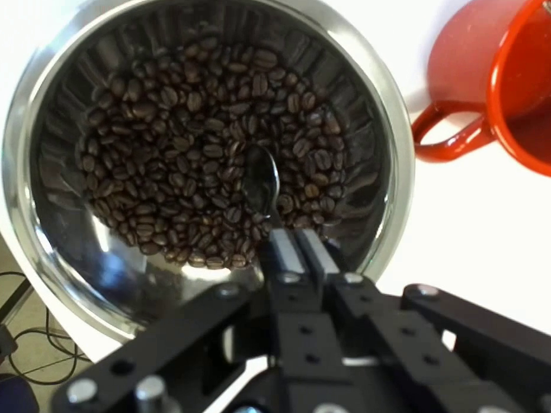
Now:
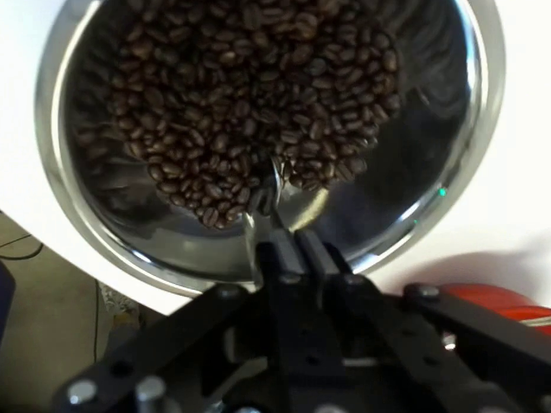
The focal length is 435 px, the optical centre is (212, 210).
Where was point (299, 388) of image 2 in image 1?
on the gripper
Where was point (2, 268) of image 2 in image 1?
[29, 392]
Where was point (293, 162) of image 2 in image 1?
hidden
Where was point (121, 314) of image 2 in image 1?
out of view
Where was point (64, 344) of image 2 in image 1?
out of view
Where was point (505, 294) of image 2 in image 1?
out of view
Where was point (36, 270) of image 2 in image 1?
hidden
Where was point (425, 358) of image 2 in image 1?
on the gripper
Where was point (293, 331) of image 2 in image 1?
on the gripper
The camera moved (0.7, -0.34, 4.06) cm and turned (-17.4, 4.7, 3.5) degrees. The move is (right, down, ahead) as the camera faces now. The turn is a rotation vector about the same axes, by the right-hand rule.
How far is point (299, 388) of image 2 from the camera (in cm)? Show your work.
Same point in image 1: it moves with the camera, so can't triangulate
Estimated depth ≈ 8.0 cm
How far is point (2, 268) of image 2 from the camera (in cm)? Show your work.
Same point in image 1: (29, 392)
Lens distortion: small
Without the rotation = (29, 392) rotated by (17.4, -4.7, -3.5) degrees = (9, 265)
Disparity in x = 9 - 2 = 7 px, too small to triangulate
Estimated depth ≈ 150.0 cm
